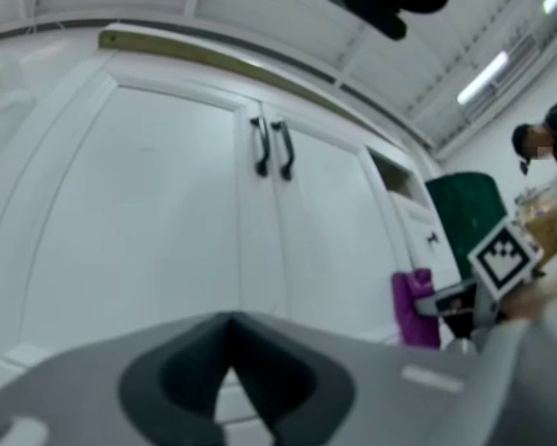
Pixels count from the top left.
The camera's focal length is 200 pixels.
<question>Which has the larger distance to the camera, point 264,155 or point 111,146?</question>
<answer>point 264,155</answer>
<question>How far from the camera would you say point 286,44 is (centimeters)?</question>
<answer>186.1</answer>
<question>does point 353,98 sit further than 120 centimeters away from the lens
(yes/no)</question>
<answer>yes</answer>
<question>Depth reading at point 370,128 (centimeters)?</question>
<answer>56.0</answer>
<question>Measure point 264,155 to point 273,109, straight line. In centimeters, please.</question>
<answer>16.2</answer>
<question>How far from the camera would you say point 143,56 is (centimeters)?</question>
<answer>24.2</answer>
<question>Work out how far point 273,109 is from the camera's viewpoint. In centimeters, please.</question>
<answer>34.3</answer>
